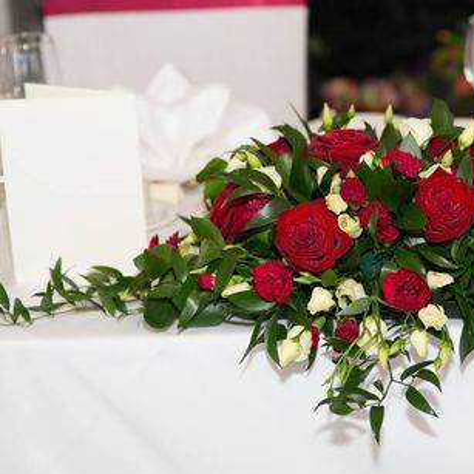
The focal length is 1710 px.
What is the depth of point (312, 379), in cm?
165.8
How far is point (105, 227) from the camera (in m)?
1.788
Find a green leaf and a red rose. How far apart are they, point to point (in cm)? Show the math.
Green leaf: at (249, 301), depth ~ 161.5 cm
Red rose: at (311, 237), depth ~ 157.1 cm
Gap in the image plane ~ 8.5 cm
Depth gap = 161.5 - 157.1 = 4.4 cm
Straight-line distance = sqrt(gap in the image plane**2 + depth gap**2) = sqrt(8.5**2 + 4.4**2) = 9.6 cm
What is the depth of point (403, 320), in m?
1.622
